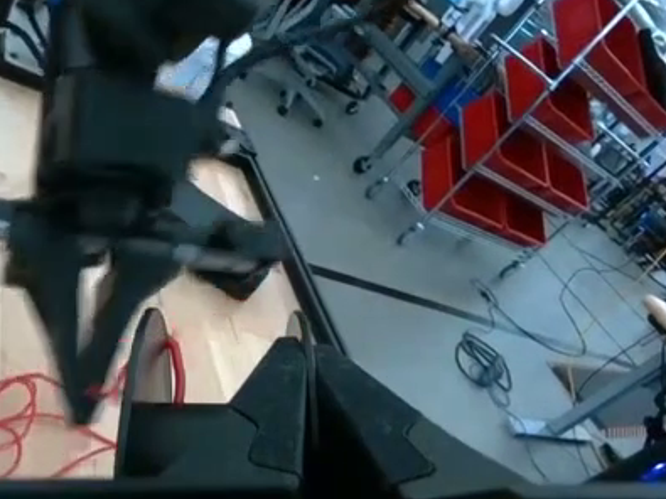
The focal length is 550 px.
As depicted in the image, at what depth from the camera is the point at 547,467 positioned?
239.3cm

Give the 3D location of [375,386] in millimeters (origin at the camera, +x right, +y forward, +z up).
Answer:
(6, 85, -21)

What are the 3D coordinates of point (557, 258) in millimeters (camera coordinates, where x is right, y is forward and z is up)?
(2019, 5324, -93)

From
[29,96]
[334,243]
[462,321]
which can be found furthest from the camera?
[462,321]

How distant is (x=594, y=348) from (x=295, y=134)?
2497mm

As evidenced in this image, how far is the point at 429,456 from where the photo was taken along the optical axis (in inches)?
2.54

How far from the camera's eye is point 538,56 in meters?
2.984

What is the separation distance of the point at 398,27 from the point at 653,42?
57.09 inches

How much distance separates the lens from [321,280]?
2326mm

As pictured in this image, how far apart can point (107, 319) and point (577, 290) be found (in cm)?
499.9

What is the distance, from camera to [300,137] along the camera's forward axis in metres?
3.479

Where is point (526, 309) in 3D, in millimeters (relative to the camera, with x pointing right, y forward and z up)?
(1252, 3784, -398)

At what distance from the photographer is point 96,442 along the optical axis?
1.094 ft

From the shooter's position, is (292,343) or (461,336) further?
(461,336)

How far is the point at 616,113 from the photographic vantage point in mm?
3256

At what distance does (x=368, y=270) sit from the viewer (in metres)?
2.694

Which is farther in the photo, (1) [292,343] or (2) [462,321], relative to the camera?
(2) [462,321]

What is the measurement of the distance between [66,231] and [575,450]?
2911 mm

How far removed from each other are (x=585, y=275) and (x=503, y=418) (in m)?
3.239

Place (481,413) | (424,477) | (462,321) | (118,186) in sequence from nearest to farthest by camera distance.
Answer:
(424,477), (118,186), (481,413), (462,321)

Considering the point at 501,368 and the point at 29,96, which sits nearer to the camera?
the point at 29,96

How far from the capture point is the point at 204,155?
21.6 cm

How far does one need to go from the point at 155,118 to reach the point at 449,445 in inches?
6.90
